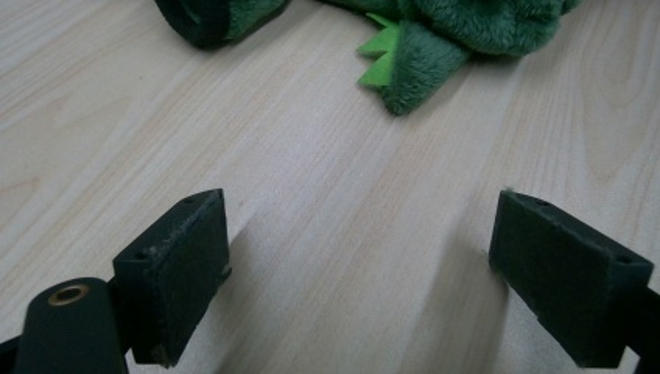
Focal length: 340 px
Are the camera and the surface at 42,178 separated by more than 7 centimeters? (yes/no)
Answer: Yes.
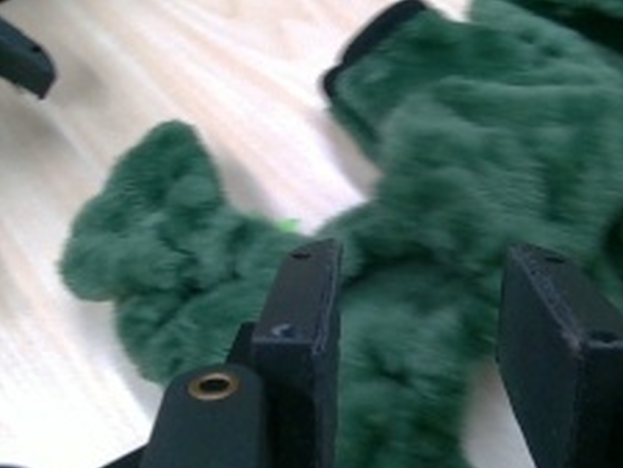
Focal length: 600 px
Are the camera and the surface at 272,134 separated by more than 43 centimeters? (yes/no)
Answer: No.
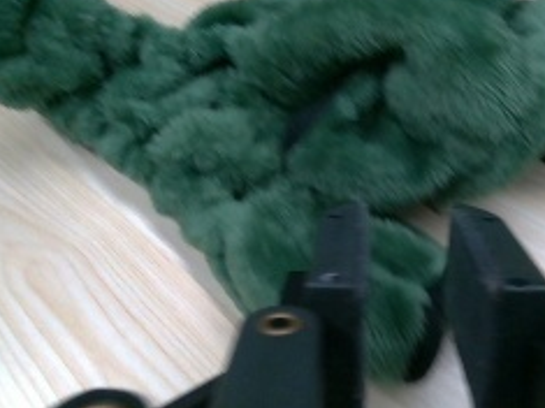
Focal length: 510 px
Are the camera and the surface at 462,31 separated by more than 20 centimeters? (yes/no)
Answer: No.
